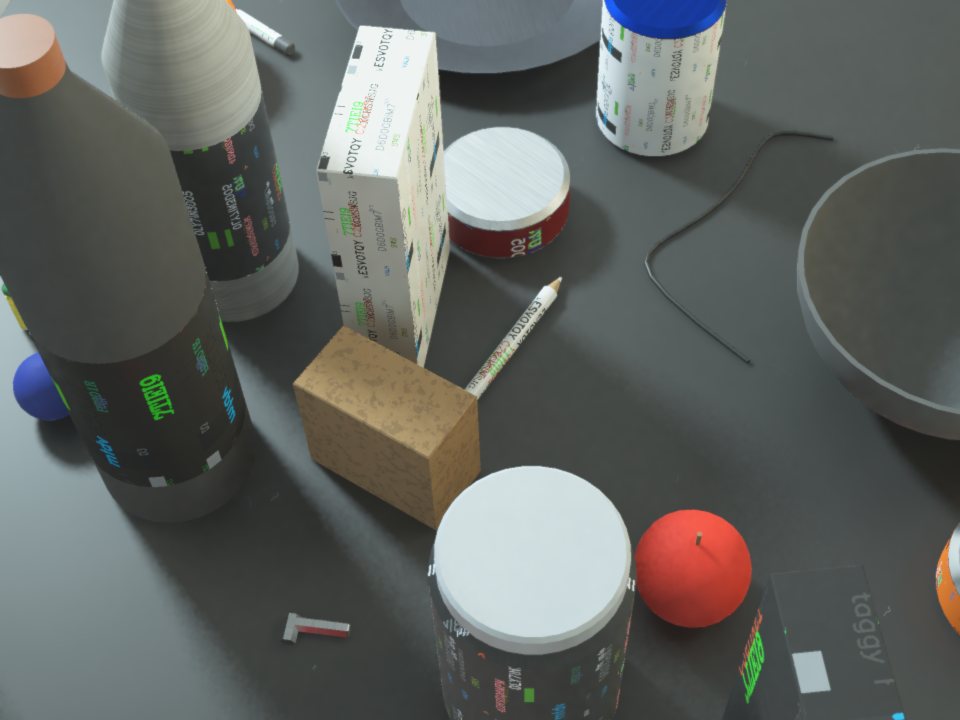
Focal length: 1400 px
Input: The can located at (657, 73) or the box located at (389, 425): which one is nearer the camera?
Output: box
Input: Checking: how far is the spot at (494, 504) from the can located at (657, 73), in meters? Just the number.
Output: 0.358
Input: Depth estimate for the spot at (616, 0), please. (Unit: meters) Just the number.
Output: 0.837
Input: The pen located at (513, 339) — depth, in meters? Just the number.
Output: 0.821
Input: Checking: how far is the pen located at (513, 339) from the box located at (389, 425), in meters? Just the number.
Output: 0.138
Input: 0.43m — is the spot at (781, 298) closer than that to the camera?
Output: No.
Input: Quick one: depth of the spot at (519, 707), in meters? Just the number.
Output: 0.611
Input: Is the spot at (123, 216) nearer the camera than the spot at (301, 410) is?
Output: Yes.
